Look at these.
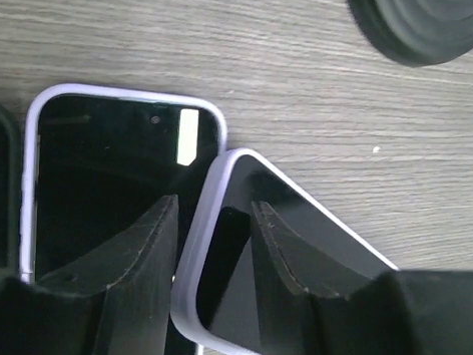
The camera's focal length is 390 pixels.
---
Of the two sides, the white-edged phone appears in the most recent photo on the left.
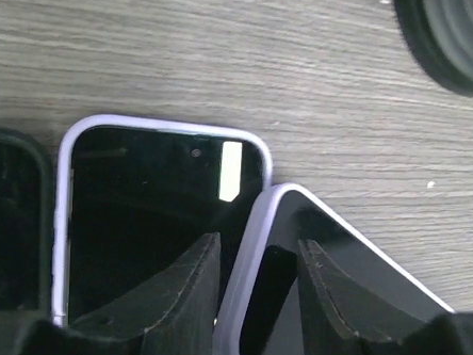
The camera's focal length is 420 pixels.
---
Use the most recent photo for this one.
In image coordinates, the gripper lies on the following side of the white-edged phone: right.
